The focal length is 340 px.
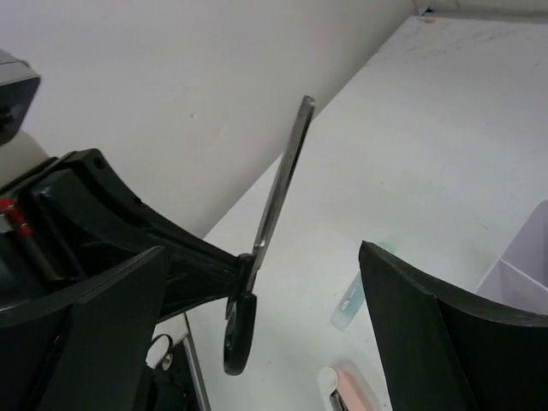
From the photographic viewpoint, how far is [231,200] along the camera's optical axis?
2.415 feet

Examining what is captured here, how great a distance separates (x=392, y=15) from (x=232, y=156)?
425 mm

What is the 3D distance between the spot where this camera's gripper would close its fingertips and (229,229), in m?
0.527

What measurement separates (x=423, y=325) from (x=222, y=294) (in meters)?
0.146

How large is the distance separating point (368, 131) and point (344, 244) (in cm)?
20.4

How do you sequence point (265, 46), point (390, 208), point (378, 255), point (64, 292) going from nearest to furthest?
point (64, 292) < point (378, 255) < point (390, 208) < point (265, 46)

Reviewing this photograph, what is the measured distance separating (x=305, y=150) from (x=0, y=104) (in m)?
0.532

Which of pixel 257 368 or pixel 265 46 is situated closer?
pixel 257 368

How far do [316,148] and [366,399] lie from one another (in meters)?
0.413

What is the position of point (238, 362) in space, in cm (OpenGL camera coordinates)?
(-1.8, -7.5, -16.4)

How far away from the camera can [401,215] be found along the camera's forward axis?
439mm

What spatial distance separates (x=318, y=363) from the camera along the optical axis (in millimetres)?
409

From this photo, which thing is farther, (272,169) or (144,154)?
(272,169)

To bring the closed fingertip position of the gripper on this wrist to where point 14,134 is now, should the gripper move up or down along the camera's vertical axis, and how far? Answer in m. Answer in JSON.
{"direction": "up", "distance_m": 0.055}

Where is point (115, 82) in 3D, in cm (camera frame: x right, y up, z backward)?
(-26.3, 20.5, -55.0)

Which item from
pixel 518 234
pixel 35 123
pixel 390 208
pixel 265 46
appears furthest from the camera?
pixel 265 46

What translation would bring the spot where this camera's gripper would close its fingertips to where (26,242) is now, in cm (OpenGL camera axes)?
(-11.2, 0.3, -0.8)

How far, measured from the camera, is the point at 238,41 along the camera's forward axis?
590 mm

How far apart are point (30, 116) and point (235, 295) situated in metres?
0.534

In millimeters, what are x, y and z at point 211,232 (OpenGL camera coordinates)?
(-132, -51, -704)

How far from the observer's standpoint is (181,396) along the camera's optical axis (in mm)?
493

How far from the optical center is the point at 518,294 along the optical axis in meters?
0.240

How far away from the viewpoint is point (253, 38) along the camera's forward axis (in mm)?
596

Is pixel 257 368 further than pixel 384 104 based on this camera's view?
No

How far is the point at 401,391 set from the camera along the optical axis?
100 millimetres

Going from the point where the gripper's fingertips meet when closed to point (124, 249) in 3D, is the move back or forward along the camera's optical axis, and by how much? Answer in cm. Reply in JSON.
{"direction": "forward", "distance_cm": 2.6}

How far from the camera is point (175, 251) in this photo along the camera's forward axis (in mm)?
194
